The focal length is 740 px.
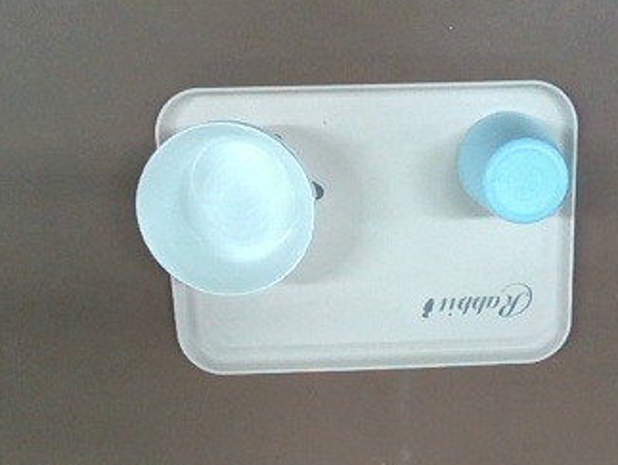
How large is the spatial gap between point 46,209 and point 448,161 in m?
0.30

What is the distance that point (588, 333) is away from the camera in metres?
0.57

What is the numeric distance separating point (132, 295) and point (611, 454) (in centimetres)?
41.1

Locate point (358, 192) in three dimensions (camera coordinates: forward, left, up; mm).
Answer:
(559, -39, 30)

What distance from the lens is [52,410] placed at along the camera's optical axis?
0.63 metres

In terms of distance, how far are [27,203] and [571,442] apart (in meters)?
0.47

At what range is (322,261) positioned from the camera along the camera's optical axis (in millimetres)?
575

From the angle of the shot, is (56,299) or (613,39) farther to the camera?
(56,299)

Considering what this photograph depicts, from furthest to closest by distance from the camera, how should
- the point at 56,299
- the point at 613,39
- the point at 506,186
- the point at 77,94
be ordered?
the point at 56,299, the point at 77,94, the point at 613,39, the point at 506,186

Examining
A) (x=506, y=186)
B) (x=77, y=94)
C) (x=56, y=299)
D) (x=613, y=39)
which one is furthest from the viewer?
(x=56, y=299)

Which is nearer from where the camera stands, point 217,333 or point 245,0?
point 245,0

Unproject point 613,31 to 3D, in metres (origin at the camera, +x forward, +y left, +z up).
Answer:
(0.514, -0.221, 0.147)

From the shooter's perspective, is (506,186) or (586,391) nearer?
(506,186)

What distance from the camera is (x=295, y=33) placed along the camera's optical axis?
1.765 feet

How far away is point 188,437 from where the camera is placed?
2.040ft

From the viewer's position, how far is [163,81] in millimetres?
555

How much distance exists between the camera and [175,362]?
607mm

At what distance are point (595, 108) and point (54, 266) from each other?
0.43 m

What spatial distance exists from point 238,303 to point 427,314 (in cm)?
14.8

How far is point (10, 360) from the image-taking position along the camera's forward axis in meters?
0.62

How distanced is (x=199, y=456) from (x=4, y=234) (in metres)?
0.23

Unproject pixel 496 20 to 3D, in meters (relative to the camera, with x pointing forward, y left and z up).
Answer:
(0.521, -0.135, 0.153)

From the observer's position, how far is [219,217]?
0.55 metres
